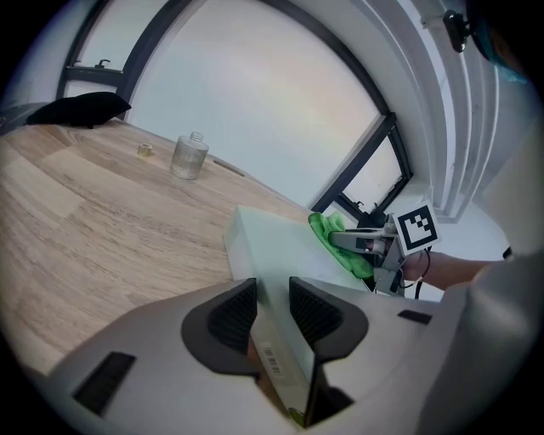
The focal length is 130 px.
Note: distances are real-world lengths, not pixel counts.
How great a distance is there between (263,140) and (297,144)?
9.03 inches

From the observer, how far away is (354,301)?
0.062 m

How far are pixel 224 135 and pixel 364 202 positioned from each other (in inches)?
55.50

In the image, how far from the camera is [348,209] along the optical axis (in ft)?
3.800

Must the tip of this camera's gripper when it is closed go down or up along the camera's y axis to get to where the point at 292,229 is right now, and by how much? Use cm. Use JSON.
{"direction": "up", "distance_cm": 3.4}

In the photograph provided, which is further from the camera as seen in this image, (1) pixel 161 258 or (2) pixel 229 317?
(1) pixel 161 258

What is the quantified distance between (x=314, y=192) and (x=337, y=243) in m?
0.877

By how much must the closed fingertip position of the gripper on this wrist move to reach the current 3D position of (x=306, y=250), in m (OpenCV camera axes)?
(0.042, -0.007, 0.063)

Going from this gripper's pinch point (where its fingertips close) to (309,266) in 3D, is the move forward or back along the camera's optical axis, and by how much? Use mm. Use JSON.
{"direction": "forward", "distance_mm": 42}

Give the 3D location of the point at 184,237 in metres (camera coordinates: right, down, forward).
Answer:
(-0.111, 0.026, 0.146)

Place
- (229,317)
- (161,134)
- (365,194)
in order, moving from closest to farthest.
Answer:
1. (229,317)
2. (161,134)
3. (365,194)

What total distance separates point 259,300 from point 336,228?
209 mm

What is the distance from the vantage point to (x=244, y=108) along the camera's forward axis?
1.945ft

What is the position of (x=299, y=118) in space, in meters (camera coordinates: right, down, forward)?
(0.179, -0.618, 0.675)

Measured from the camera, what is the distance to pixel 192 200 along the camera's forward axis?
0.204 metres

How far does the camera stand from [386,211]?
1.251m

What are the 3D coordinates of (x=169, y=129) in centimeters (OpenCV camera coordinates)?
(-61.0, -53.1, 56.2)

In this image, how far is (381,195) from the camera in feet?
3.922

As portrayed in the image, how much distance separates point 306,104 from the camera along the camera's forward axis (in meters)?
0.627

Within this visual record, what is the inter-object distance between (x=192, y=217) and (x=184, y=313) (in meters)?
0.157

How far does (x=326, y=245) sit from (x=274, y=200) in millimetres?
260

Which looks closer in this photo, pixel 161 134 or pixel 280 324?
pixel 280 324

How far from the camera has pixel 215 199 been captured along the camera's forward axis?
9.86 inches

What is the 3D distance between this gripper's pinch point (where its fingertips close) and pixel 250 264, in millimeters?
34

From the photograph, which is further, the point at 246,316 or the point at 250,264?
the point at 250,264

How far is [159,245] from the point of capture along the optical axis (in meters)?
0.116

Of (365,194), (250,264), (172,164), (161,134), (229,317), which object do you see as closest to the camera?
(229,317)
